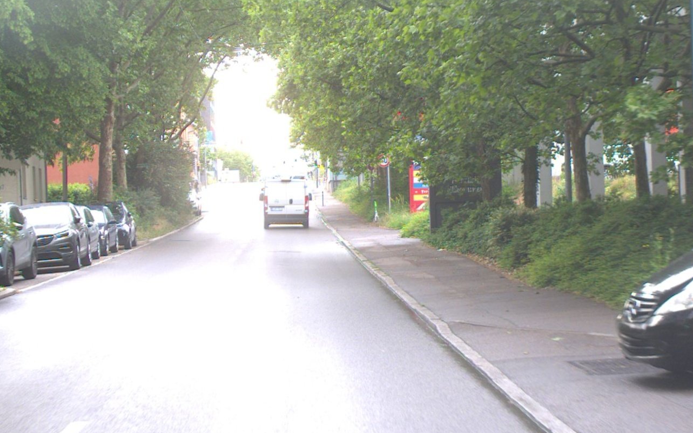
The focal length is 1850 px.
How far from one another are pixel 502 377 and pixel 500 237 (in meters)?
25.6

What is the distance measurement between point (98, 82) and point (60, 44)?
1832 mm

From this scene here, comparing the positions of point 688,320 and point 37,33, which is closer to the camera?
point 688,320

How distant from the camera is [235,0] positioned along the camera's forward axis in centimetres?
7386

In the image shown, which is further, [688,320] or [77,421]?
[688,320]

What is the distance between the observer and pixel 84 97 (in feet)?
199

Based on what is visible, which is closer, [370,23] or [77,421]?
[77,421]

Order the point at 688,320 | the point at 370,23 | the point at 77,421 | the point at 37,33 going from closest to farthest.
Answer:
1. the point at 77,421
2. the point at 688,320
3. the point at 370,23
4. the point at 37,33

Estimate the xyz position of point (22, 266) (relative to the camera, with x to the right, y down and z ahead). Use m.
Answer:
(-6.38, 0.99, 36.29)

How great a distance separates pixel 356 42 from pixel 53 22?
19798 millimetres

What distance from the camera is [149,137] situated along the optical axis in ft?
244

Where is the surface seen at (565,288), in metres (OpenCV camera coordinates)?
(3.32, 1.07, 28.11)

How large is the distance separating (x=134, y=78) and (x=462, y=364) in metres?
50.6

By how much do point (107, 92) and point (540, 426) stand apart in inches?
1947

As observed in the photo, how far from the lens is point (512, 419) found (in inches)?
524

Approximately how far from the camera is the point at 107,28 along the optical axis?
62571mm

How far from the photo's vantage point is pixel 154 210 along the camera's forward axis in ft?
232

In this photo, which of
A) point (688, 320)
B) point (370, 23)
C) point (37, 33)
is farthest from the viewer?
point (37, 33)

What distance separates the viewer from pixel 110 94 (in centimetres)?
6096

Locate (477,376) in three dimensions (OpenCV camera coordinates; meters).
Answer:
(1.18, 1.43, 16.68)

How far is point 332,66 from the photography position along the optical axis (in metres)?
45.1

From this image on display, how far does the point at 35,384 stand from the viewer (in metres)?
16.1

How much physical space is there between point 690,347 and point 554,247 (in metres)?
17.7
